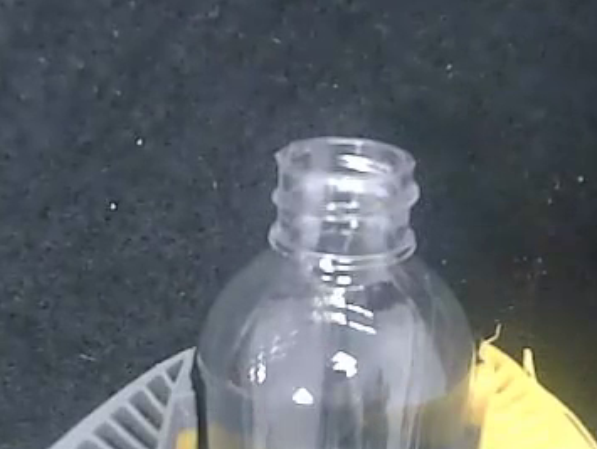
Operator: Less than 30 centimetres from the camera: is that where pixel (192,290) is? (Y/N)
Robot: Y
